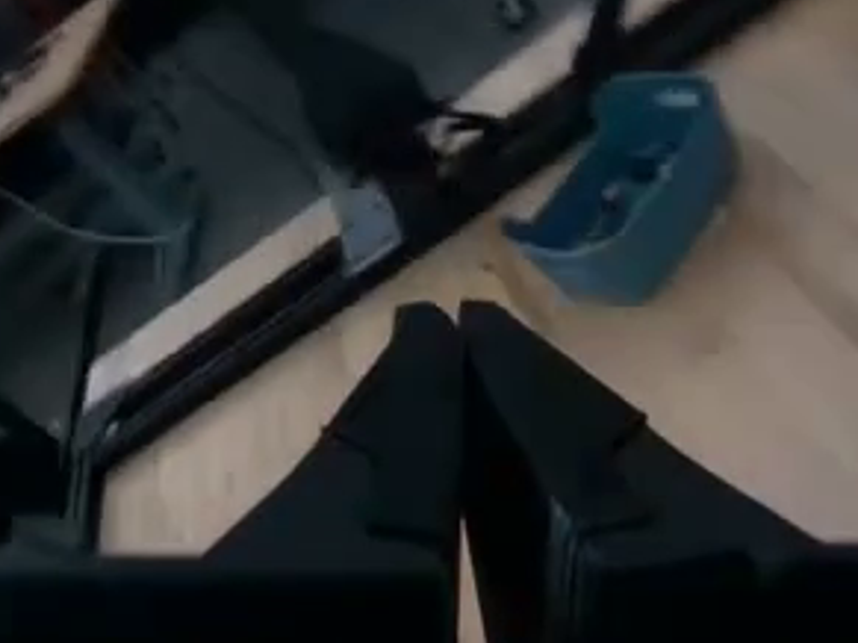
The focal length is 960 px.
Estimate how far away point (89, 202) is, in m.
3.198
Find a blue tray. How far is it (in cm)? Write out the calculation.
Pixel: (667, 163)
Edge pixels: (561, 286), (707, 82)
Span in pixels = √((707 - 561)² + (286 - 82)²) = 251 px
True span ≈ 15.9 cm
Depth = focal length · true span / span in pixels = 960 · 15.9 / 251 = 60.8 cm
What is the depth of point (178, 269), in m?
2.935
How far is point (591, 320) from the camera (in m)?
0.598
